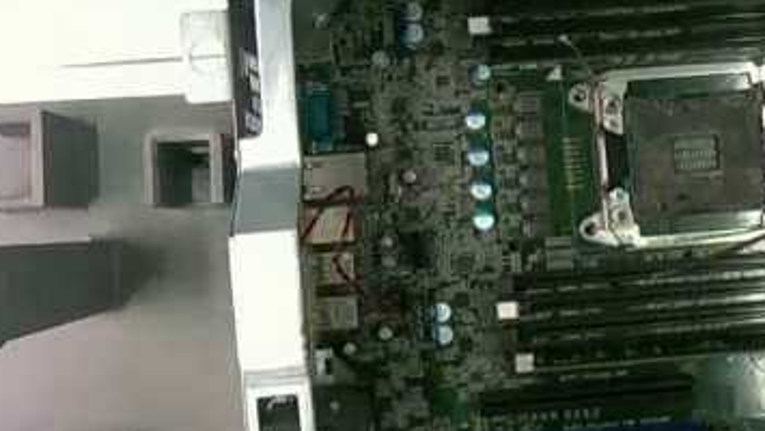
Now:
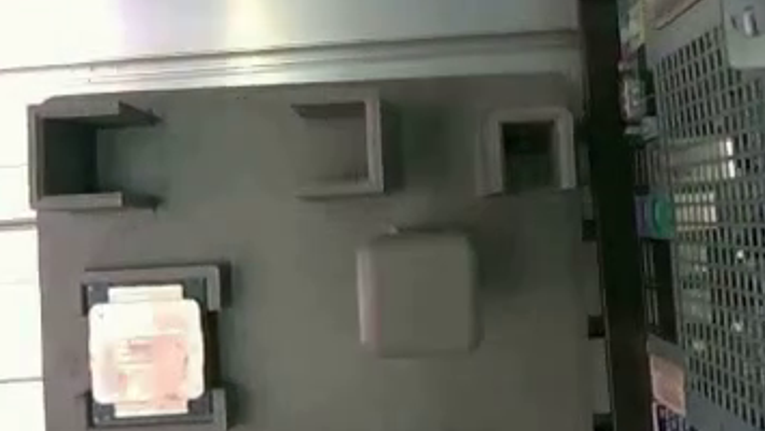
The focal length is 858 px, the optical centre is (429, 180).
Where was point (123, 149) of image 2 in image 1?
out of view
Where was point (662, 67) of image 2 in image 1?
hidden
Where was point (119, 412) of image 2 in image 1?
out of view
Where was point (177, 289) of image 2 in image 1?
out of view
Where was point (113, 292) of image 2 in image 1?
out of view
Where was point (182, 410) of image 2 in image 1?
out of view
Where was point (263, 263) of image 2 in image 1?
out of view
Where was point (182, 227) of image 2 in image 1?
out of view
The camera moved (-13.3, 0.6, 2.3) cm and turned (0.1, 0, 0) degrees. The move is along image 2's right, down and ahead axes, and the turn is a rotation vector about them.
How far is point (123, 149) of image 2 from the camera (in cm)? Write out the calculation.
In image 1: out of view, so can't triangulate
Estimated depth ≈ 34.2 cm
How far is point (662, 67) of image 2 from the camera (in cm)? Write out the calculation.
In image 1: hidden, so can't triangulate
Estimated depth ≈ 28.7 cm
